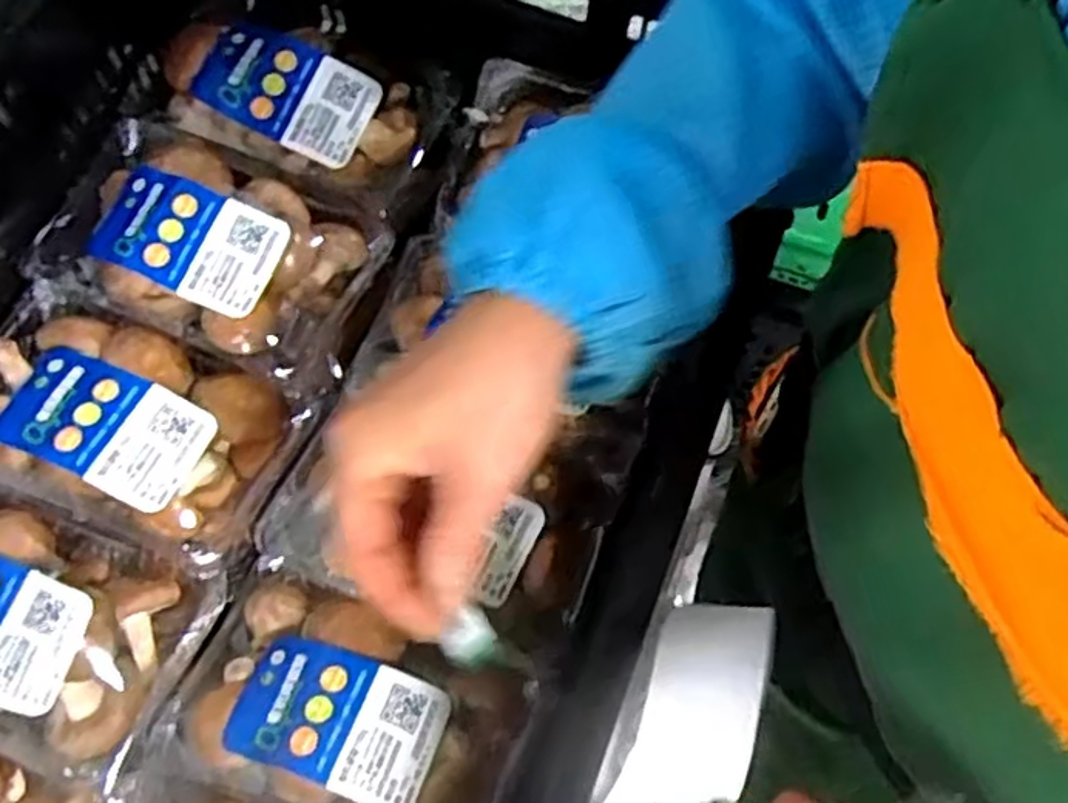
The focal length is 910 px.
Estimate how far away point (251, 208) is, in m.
0.498
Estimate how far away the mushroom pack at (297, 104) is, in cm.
56.6
